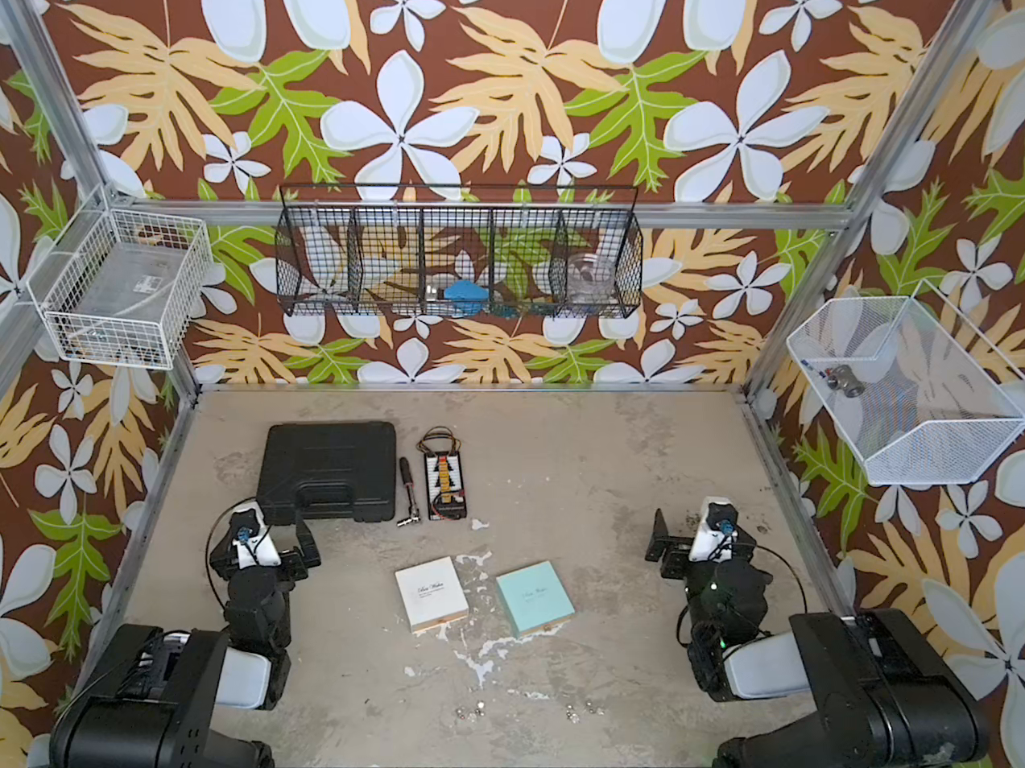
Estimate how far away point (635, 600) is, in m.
0.938
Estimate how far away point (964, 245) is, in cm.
76.0
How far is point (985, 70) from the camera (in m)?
0.746
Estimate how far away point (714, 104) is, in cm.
83.4
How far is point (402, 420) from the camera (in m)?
1.179
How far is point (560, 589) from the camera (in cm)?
91.5
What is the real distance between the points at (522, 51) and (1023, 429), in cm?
75.9
